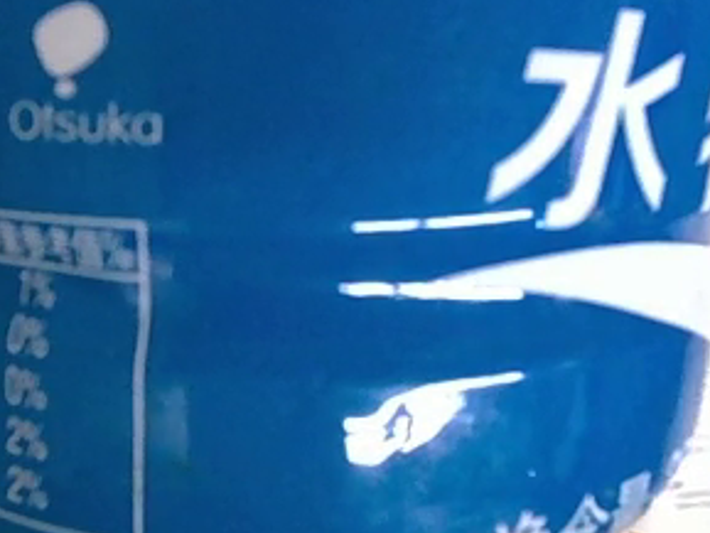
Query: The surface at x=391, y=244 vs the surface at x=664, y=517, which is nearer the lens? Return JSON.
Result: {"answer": "surface at x=391, y=244"}
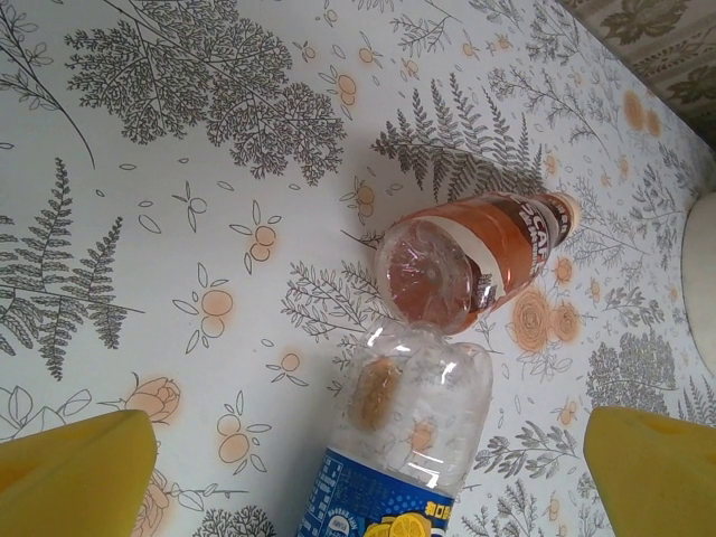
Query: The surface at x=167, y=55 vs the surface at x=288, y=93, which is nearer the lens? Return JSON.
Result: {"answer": "surface at x=167, y=55"}
